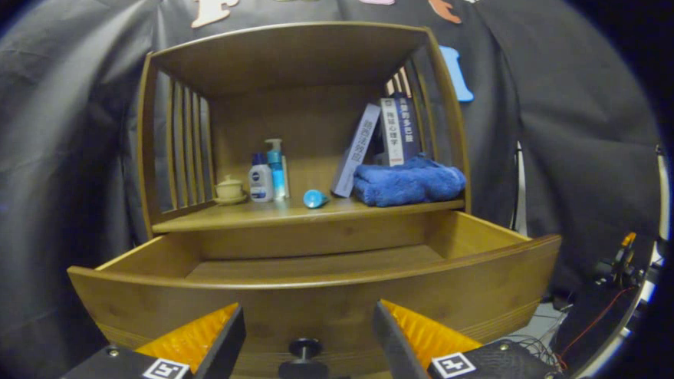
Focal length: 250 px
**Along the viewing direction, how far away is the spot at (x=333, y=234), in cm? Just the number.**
47.0

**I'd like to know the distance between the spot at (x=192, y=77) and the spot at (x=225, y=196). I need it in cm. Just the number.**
35.6

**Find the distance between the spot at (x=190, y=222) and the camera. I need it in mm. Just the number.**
352

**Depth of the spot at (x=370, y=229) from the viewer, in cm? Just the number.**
47.9

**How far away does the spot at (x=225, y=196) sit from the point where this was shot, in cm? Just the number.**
57.6

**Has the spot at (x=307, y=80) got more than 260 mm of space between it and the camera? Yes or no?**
Yes.

